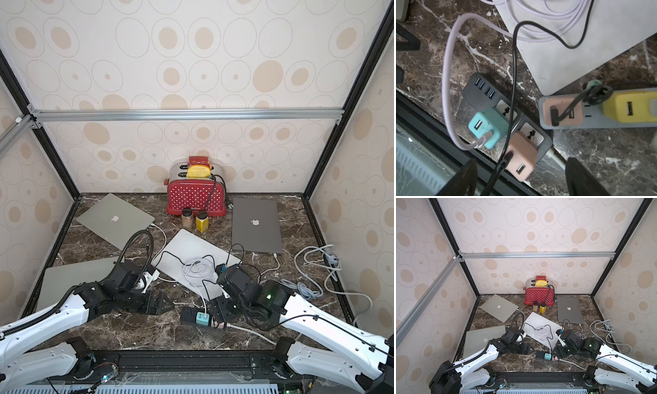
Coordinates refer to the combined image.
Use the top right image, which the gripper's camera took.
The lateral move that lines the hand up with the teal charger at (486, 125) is 0.043 m left.
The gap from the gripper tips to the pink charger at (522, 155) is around 0.048 m.
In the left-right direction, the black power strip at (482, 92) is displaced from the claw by 0.064 m left.
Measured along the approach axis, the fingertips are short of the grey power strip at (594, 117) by 0.074 m.
